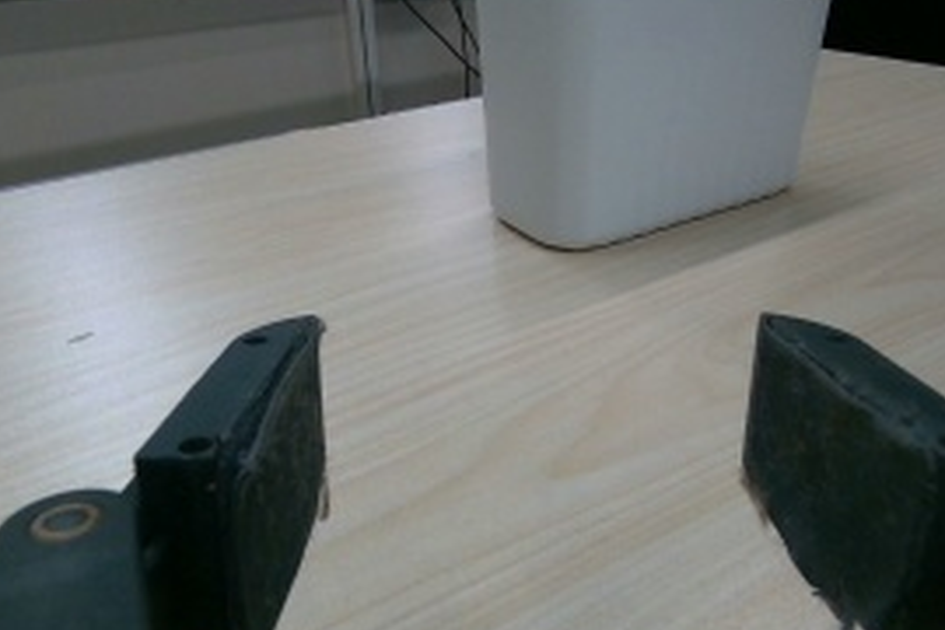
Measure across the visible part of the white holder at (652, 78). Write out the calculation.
Actual size ≈ 14.2 cm
Edges: (483, 96), (812, 75)
Size in pixels = √((812 - 483)² + (96 - 75)²) = 330 px
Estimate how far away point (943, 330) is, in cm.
24.7
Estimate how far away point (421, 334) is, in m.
0.257
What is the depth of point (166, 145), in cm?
144.9
